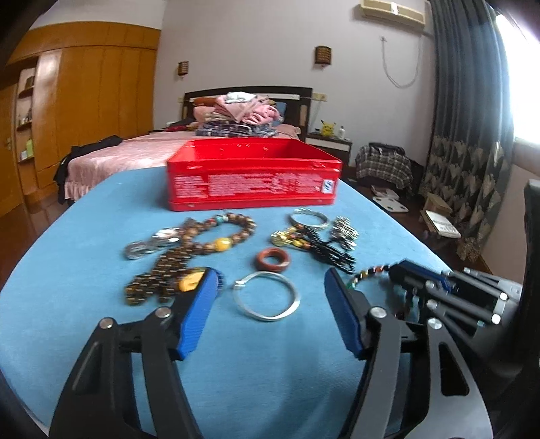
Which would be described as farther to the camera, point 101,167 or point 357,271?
point 101,167

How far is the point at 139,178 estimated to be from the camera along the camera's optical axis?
389 millimetres

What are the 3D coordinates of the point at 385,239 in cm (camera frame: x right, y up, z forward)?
(14.2, -2.2, 22.9)

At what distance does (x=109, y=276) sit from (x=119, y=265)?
16mm

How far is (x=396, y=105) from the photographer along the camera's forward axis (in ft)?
5.932

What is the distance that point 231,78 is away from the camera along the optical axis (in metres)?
2.324

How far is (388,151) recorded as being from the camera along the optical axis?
186.1 centimetres

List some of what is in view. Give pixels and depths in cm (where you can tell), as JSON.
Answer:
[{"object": "red-brown ring", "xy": [272, 258]}, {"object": "dark bead bracelet", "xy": [332, 255]}, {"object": "silver bangle", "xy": [266, 301]}, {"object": "wooden wardrobe", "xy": [84, 101]}, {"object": "open red tin box", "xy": [253, 174], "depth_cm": 25.9}]

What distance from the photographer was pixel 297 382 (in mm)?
91

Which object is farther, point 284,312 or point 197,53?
point 197,53

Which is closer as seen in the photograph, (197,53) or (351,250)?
(351,250)

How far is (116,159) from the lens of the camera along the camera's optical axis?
0.767m

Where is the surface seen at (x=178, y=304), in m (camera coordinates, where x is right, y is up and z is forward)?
(-0.038, -0.034, 0.073)

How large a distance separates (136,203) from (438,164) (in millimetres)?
2254

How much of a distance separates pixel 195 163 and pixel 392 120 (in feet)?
8.211

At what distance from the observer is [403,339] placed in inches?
2.36

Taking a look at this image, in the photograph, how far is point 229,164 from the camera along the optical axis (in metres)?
0.247

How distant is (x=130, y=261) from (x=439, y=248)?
49.69 inches
